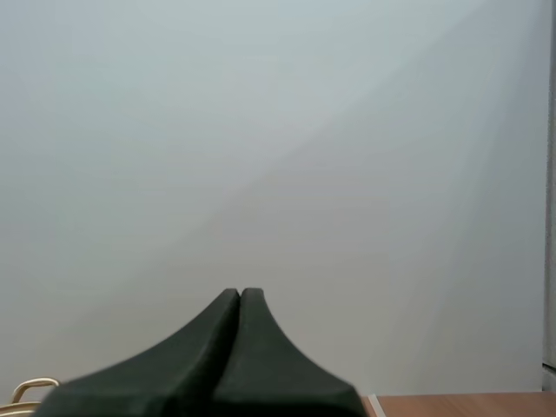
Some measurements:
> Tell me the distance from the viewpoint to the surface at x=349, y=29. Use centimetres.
46.1 cm
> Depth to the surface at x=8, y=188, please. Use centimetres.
45.3 cm
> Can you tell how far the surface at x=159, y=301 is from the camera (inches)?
18.6 in
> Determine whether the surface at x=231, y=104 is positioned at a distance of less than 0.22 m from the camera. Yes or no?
No
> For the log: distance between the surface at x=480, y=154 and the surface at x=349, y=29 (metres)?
0.258 m
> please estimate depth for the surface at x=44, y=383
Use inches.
14.7 in
